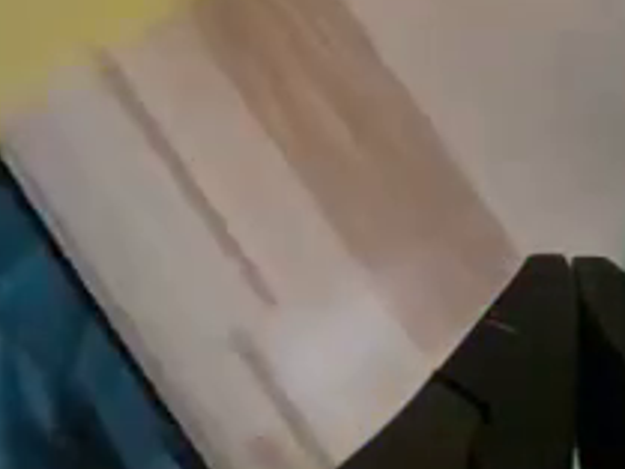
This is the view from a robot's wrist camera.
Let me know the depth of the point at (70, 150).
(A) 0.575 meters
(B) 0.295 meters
B
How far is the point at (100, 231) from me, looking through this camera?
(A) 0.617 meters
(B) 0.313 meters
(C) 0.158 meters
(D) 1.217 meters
B
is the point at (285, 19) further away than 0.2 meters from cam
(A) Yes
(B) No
B
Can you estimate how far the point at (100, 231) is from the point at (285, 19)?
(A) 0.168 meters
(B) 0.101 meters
A
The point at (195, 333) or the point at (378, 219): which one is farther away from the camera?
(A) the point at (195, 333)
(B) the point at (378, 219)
A
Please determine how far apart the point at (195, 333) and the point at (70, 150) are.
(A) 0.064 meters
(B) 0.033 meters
A
